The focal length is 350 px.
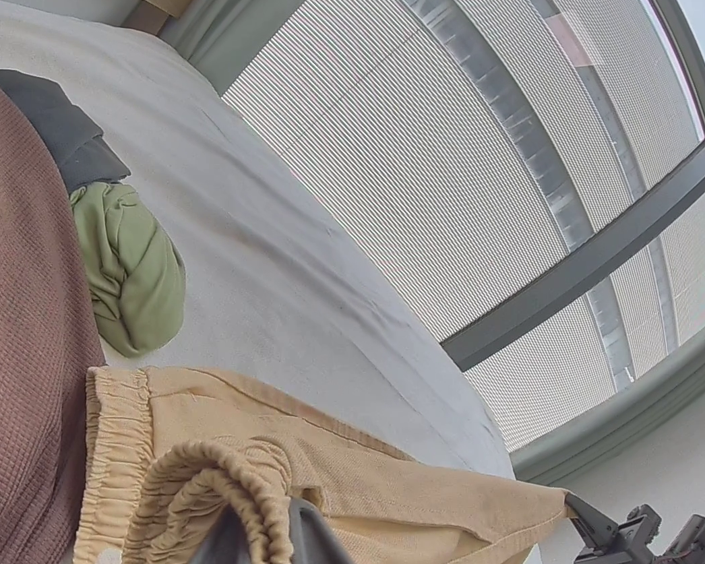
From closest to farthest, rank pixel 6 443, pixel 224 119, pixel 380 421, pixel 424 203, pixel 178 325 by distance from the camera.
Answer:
pixel 6 443
pixel 178 325
pixel 380 421
pixel 224 119
pixel 424 203

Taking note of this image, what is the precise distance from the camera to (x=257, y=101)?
1.06 metres

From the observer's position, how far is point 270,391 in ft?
0.87

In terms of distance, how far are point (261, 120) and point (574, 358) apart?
5.394 ft

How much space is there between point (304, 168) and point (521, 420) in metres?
1.53

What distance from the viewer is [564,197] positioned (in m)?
1.33

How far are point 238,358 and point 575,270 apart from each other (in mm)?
1504

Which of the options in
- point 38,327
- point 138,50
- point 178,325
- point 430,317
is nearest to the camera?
point 38,327

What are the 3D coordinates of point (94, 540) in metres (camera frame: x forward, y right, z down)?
(0.085, -0.092, 0.098)

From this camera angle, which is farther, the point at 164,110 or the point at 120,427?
the point at 164,110

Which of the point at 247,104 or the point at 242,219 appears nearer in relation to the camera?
the point at 242,219

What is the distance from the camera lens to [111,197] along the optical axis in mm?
198

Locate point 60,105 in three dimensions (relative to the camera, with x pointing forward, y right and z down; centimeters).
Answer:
(18.4, -20.2, -13.9)

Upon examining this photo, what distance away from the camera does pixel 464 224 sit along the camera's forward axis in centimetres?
133.4

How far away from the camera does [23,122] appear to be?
0.14m

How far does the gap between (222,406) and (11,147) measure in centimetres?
19.8

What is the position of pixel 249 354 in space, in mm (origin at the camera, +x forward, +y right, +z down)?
(300, -92, 65)

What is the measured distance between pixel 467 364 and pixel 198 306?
1374 mm

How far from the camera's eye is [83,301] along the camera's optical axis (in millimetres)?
160

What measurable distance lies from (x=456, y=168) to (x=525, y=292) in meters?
0.61

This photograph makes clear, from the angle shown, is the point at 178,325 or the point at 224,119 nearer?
the point at 178,325

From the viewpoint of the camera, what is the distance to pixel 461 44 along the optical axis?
1.06 metres

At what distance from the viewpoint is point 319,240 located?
748mm
